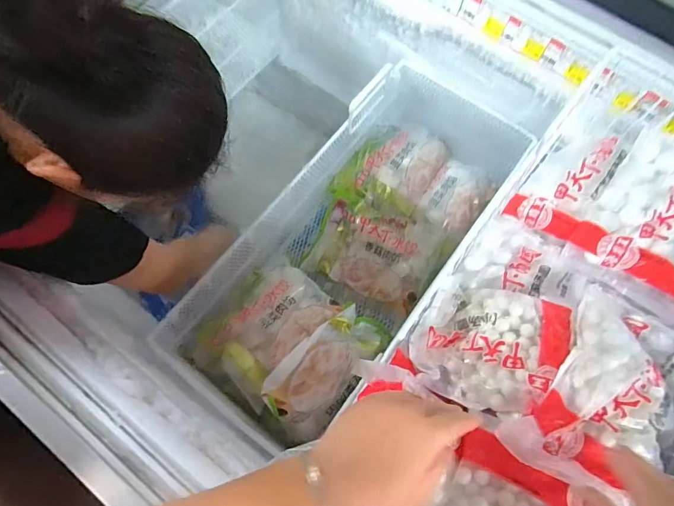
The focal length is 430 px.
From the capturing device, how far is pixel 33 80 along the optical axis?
312 mm

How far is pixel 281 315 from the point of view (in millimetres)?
658

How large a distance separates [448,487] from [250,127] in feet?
3.04

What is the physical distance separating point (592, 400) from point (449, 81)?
0.57 meters

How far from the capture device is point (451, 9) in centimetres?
67.3

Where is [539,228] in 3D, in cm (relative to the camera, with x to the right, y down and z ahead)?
(28.0, -3.3, 58.6)

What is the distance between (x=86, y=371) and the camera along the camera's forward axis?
43.5 centimetres

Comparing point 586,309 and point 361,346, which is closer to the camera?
point 586,309

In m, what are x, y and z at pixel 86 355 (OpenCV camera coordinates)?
(-0.261, 0.106, 0.450)

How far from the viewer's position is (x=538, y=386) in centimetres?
40.6

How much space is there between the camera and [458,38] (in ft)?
2.22

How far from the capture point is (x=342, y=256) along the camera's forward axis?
790 mm

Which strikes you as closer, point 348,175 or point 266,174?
point 348,175

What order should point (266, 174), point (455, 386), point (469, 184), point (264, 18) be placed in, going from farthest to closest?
point (266, 174) > point (264, 18) > point (469, 184) > point (455, 386)

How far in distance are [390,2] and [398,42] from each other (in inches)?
3.00

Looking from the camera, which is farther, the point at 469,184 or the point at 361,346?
the point at 469,184

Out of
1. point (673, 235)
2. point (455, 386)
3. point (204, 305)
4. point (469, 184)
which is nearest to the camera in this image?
point (455, 386)

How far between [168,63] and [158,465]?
35.9 cm

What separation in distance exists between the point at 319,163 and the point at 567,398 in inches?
19.20

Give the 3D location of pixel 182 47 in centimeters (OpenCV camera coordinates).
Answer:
(-13.1, -17.3, 36.4)

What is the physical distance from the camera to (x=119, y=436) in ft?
1.32

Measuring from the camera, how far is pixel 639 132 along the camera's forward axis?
1.863 ft

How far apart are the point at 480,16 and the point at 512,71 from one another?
9.5 cm
